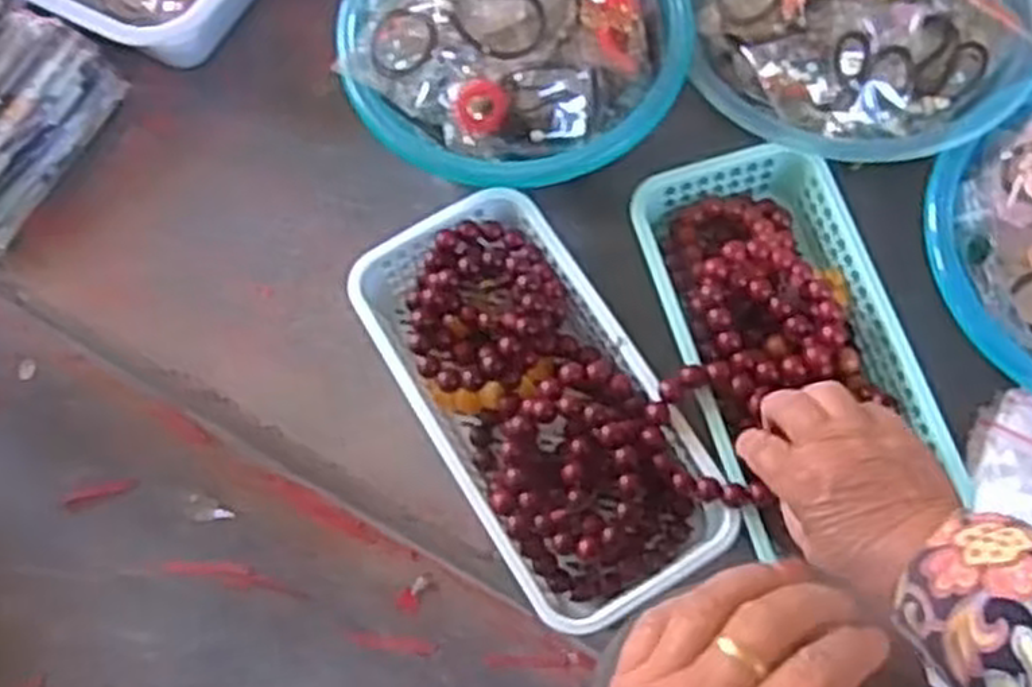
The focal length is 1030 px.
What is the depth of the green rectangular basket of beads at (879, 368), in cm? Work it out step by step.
Opposite edges: (636, 190), (781, 555)
Actual size ≈ 24.1 cm
Size in the image = √((781 - 636)² + (555 - 190)²) = 393 px
Distance from the camera = focal length · actual size / size in the image = 1030 · 24.1 / 393 = 63.2 cm
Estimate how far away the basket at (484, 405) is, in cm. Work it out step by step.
Opposite edges: (430, 214), (663, 596)
Actual size ≈ 27.2 cm
Size in the image = √((663 - 430)² + (596 - 214)²) = 447 px
Distance from the camera = focal length · actual size / size in the image = 1030 · 27.2 / 447 = 62.7 cm
